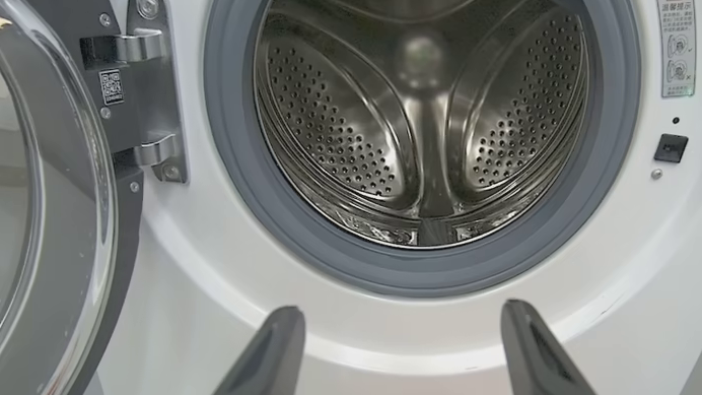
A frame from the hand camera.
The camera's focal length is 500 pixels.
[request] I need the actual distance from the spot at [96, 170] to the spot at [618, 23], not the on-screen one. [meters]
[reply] Just about 0.32 m.
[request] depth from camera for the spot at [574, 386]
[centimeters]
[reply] Maybe 7 cm.
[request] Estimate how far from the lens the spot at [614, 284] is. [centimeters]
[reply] Looks like 40 cm.
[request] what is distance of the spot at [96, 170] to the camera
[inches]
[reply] I'd say 9 in.
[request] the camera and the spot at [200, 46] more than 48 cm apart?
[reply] No.
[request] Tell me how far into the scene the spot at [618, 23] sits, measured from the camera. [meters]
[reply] About 0.32 m from the camera.
